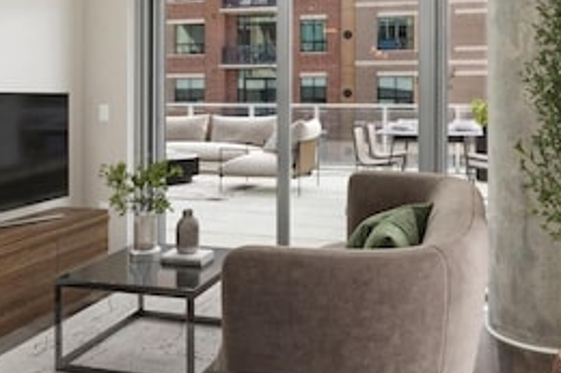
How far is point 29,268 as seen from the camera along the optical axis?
12.8ft

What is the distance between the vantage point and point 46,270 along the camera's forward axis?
13.3ft

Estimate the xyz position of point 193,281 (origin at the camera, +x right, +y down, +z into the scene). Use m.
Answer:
(-0.38, 0.40, 3.16)

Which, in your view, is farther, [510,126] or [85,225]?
[85,225]

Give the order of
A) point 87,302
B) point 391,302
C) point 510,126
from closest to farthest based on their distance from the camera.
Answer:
point 391,302 < point 510,126 < point 87,302

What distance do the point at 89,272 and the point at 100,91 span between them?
2.15 meters

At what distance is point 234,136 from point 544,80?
2713 millimetres

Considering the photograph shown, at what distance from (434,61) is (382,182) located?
1151 millimetres

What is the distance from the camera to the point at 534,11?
3392 millimetres

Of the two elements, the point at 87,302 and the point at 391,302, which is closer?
the point at 391,302

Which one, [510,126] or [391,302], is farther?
[510,126]

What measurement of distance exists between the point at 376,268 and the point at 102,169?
11.5ft

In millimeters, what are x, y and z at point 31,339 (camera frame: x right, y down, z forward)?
(-1259, 754, 3679)

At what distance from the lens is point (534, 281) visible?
11.8ft

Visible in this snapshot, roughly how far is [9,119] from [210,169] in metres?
1.61

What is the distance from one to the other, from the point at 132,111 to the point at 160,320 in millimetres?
1763

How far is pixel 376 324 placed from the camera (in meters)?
1.99

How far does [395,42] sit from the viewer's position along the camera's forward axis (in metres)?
4.50

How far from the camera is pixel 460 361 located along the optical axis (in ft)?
7.41

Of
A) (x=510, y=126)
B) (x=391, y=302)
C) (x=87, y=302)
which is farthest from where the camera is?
(x=87, y=302)

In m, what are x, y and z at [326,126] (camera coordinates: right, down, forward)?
(0.31, -0.42, 4.78)

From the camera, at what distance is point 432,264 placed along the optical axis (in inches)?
78.0

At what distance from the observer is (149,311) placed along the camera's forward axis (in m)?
4.10
